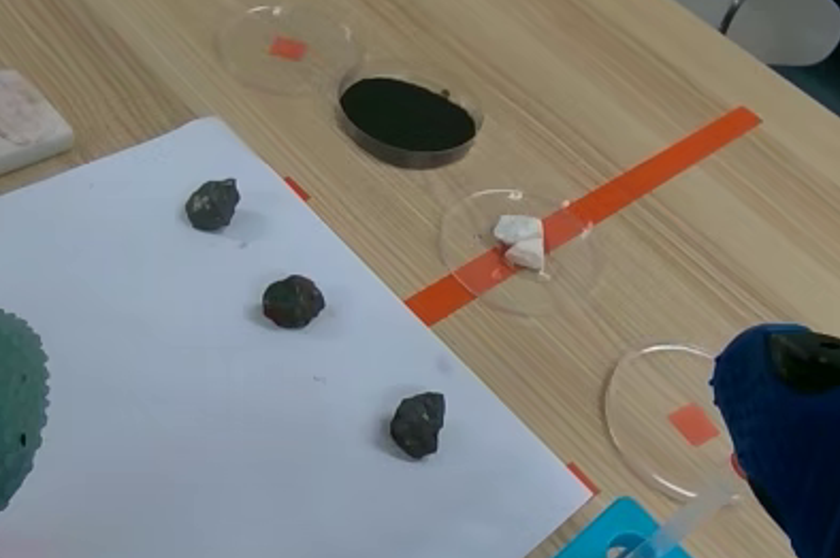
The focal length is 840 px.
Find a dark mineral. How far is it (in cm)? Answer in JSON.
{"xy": [416, 420], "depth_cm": 36.1}
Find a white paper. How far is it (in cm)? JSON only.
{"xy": [222, 546], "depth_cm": 32.8}
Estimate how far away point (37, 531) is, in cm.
31.7
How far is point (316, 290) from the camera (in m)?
0.397
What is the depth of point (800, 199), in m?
0.539
